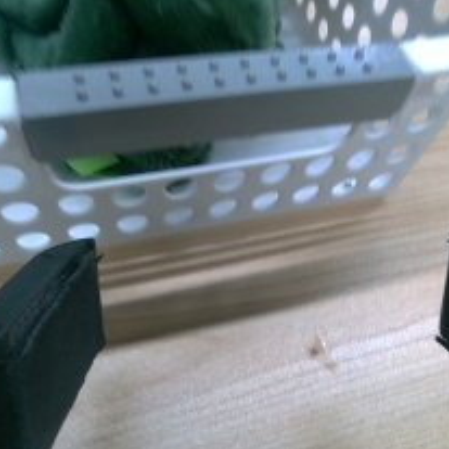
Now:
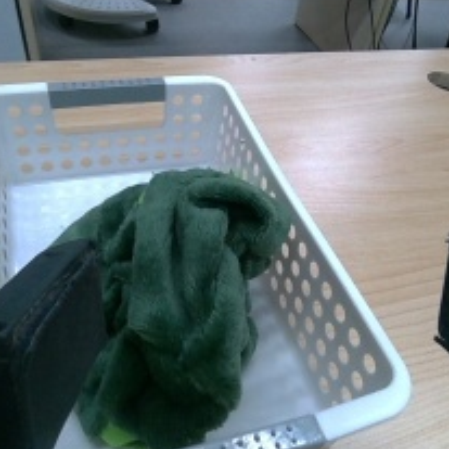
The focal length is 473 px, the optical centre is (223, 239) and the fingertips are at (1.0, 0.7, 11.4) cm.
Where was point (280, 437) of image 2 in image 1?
[344, 62]
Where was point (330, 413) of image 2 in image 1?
[427, 45]
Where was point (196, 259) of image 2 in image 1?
out of view
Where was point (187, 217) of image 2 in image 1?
out of view
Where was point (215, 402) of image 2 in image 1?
[231, 35]
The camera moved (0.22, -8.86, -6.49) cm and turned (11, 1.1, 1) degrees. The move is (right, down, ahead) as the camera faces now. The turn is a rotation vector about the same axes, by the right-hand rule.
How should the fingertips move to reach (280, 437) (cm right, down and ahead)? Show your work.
Match in image 1: (344, 62)
Lens distortion: small
Corrected for the turn = (344, 62) rotated by (-11, -1.1, -1) degrees = (326, 158)
Shift in y = 158 − 437 = -279 px
Pixels from centre = 158 − 239 = -81 px
Depth = (focal length × move down − pixels from centre × move ahead) / shift = (473 × (-8.86) − (-81) × (-6.49)) / (-279) = (-4190.78 − 525.69) / (-279) = -4716.47 / (-279) = 16.9 cm
Right of the camera = (x − centre x) × depth / focal length = (280 − 223) × 16.9 / 473 = 2.0 cm
Down from the camera = (y − centre y) × depth / focal length = (437 − 239) × 16.9 / 473 = 7.1 cm
Offset = (right, down, depth) − fingertips = (2.0, 7.1, 16.9) − (1.0, 0.7, 11.4) = (1.0, 6.4, 5.5) cm
Between the fingers? no
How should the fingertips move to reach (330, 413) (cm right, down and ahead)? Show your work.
Match in image 1: (427, 45)
Lens distortion: small
Corrected for the turn = (427, 45) rotated by (-11, -1.1, -1) degrees = (403, 142)
Shift in y = 142 − 413 = -271 px
Pixels from centre = 142 − 239 = -97 px
Depth = (focal length × move down − pixels from centre × move ahead) / shift = (473 × (-8.86) − (-97) × (-6.49)) / (-271) = (-4190.78 − 629.53) / (-271) = -4820.31 / (-271) = 17.8 cm
Right of the camera = (x − centre x) × depth / focal length = (330 − 223) × 17.8 / 473 = 4.0 cm
Down from the camera = (y − centre y) × depth / focal length = (413 − 239) × 17.8 / 473 = 6.5 cm
Offset = (right, down, depth) − fingertips = (4.0, 6.5, 17.8) − (1.0, 0.7, 11.4) = (3.0, 5.8, 6.4) cm
Between the fingers? no
